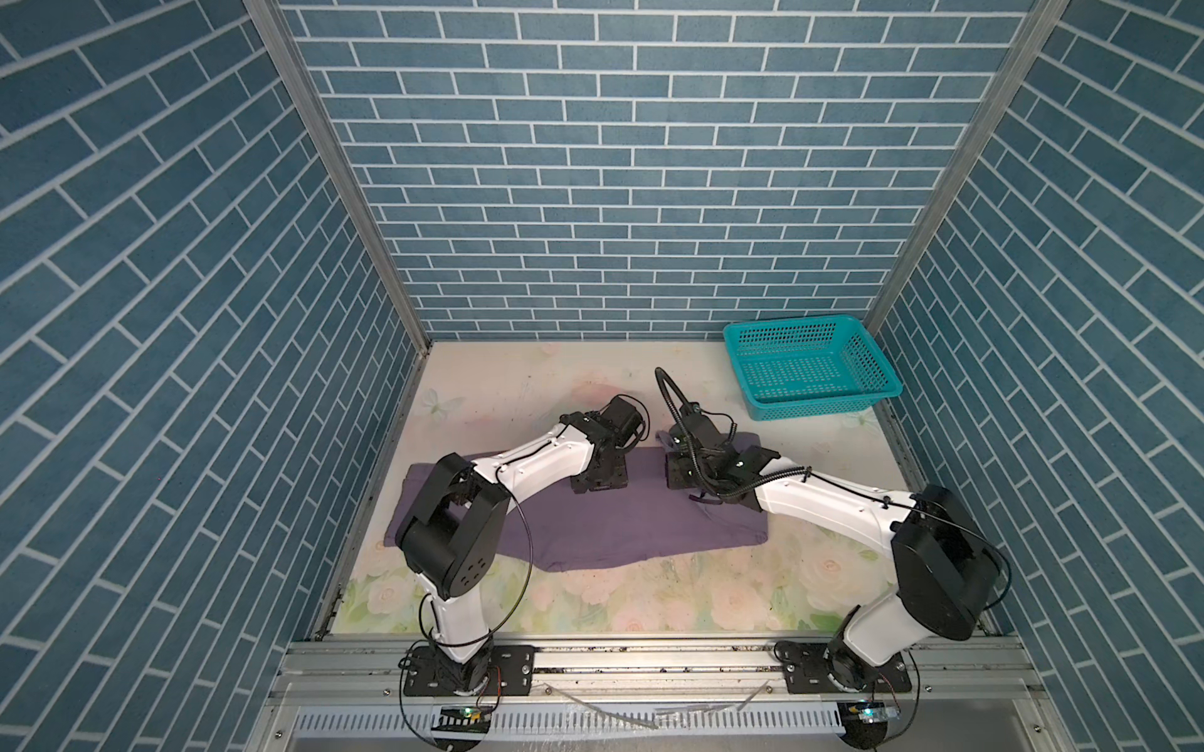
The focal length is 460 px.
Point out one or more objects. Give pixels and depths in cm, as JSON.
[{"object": "teal plastic basket", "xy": [788, 380], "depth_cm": 115.9}]
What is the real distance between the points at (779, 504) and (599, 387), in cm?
63.3
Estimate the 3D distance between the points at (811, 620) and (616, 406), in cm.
51.1
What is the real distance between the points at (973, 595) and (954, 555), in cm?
4.0
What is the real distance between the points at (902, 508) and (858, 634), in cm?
25.2
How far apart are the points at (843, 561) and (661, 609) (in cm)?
36.0
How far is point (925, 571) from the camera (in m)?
0.437
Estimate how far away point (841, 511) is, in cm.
51.7
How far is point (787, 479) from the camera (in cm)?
57.3
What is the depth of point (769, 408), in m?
1.004
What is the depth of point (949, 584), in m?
0.450
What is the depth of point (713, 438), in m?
0.680
